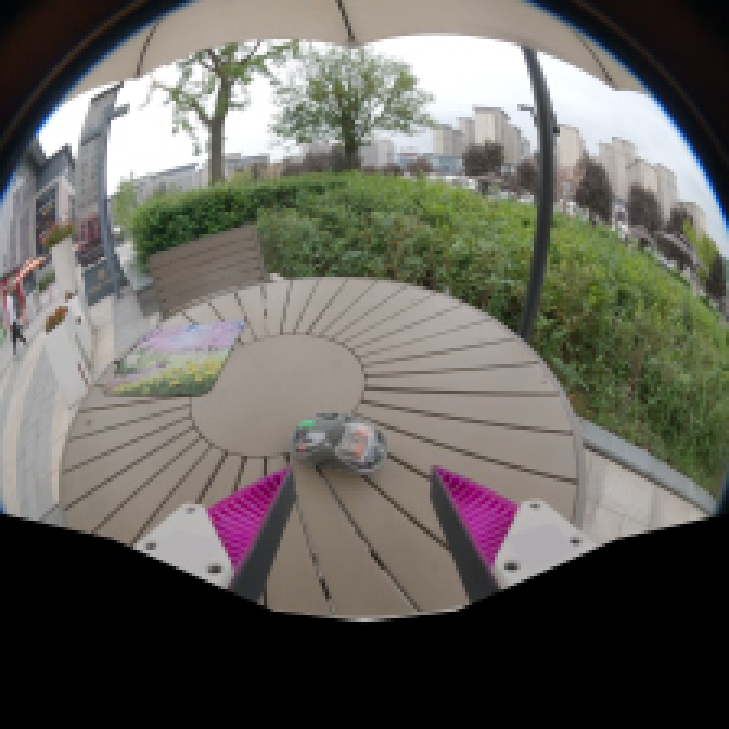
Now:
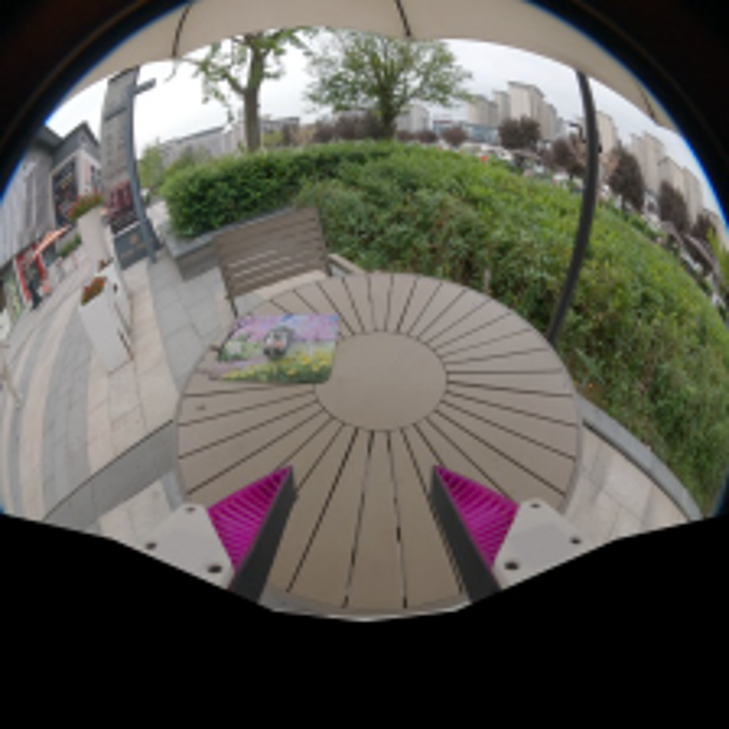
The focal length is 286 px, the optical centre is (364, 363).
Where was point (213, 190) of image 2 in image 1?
[173, 222]
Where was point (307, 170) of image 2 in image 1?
[266, 203]
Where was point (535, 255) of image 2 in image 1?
[497, 264]
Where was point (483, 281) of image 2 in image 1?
hidden
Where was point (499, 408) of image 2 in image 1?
[439, 417]
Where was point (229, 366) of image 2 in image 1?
[122, 379]
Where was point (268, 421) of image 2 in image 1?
[137, 439]
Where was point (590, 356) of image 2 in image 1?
[569, 363]
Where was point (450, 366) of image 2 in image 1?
[371, 367]
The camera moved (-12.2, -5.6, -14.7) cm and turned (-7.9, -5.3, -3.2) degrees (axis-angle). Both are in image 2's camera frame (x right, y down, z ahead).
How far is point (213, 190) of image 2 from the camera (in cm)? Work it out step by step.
In image 1: (173, 222)
Lens distortion: too large to triangulate
Depth ≈ 250.2 cm
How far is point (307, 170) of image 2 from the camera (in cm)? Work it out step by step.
In image 1: (266, 203)
Lens distortion: too large to triangulate
Depth ≈ 325.1 cm
